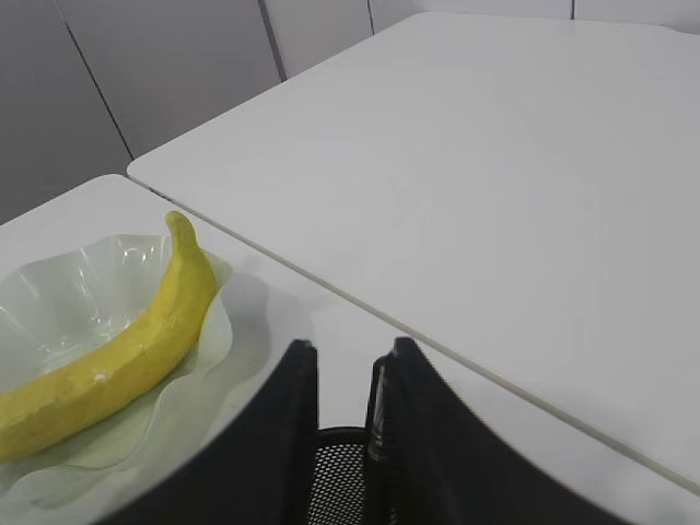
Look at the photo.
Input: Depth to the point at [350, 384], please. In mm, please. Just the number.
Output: 341
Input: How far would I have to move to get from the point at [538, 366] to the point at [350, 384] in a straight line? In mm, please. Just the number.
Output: 115
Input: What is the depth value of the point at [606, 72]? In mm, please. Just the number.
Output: 639
